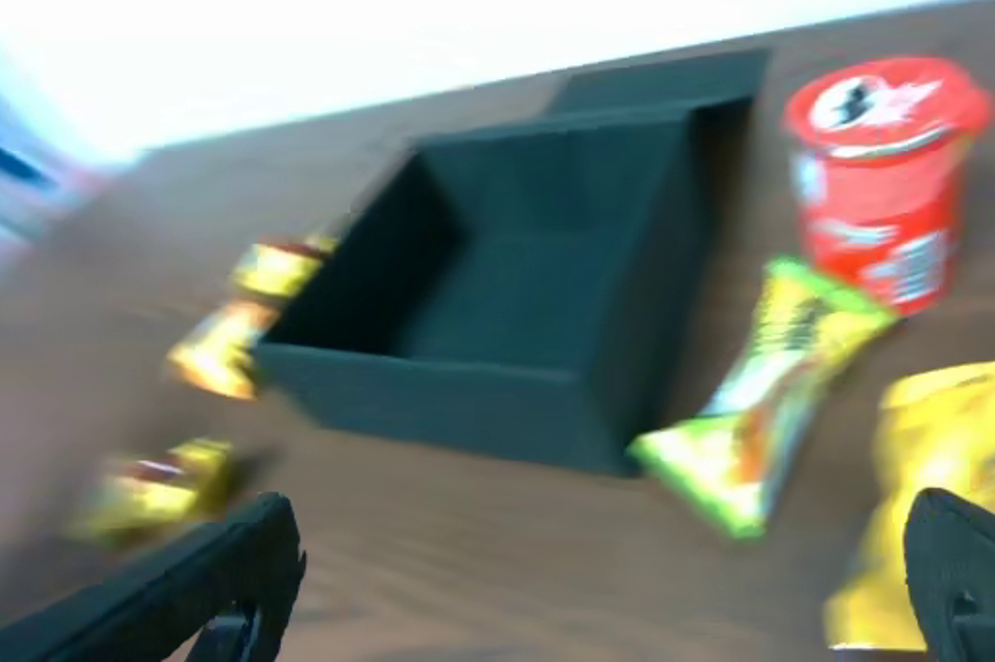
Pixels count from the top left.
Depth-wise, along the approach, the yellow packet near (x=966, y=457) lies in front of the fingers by 115 millimetres.
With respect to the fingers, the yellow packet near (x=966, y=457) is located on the right.
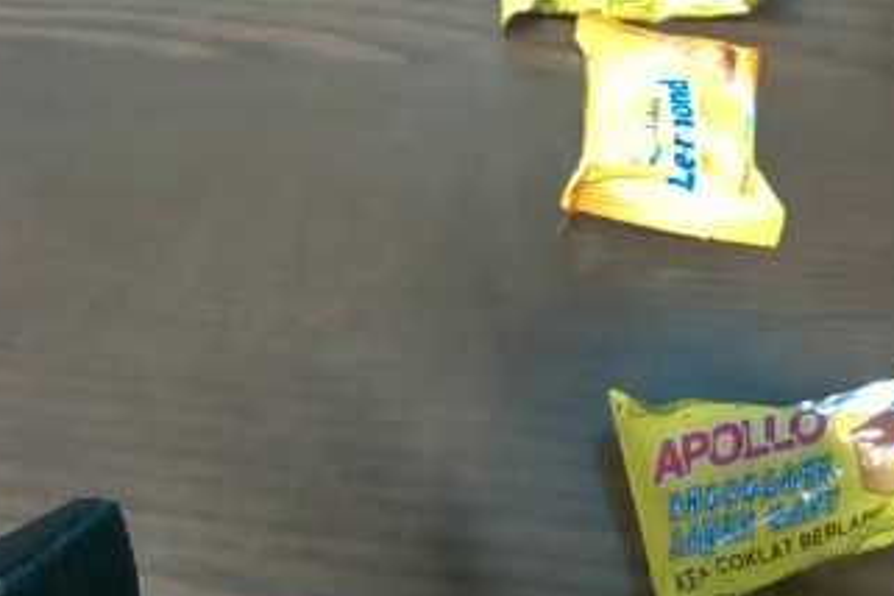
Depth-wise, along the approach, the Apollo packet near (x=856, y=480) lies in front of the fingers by 72 millimetres.
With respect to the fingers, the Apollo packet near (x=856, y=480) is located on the right.
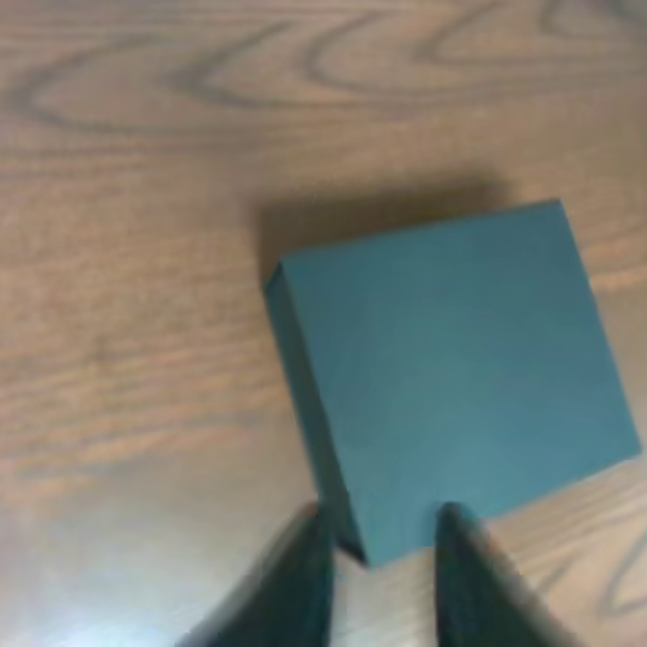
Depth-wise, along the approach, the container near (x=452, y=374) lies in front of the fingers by 235 millimetres.
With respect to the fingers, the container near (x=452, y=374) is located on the right.
